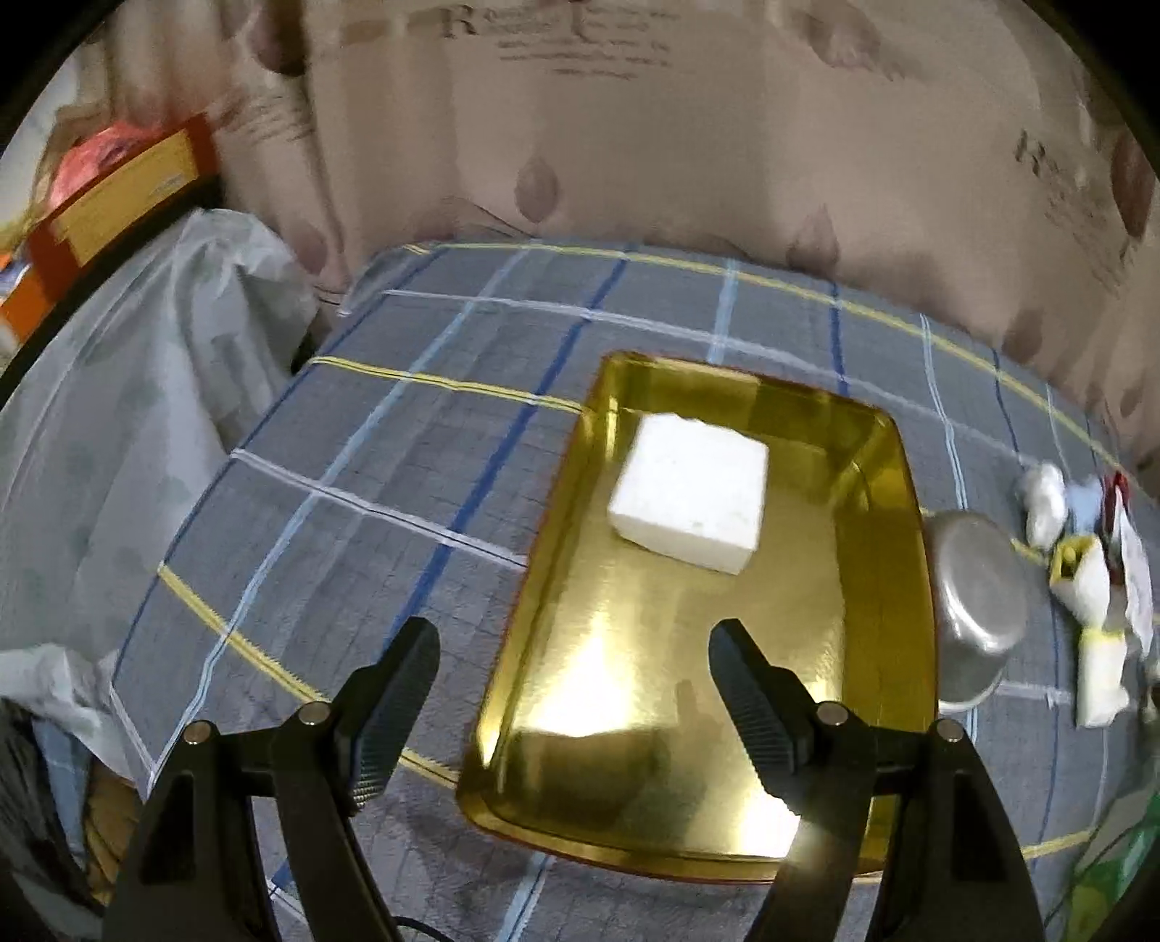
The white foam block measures 70 millimeters across.
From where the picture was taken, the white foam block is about 200 millimeters away.
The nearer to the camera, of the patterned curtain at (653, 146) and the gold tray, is the gold tray.
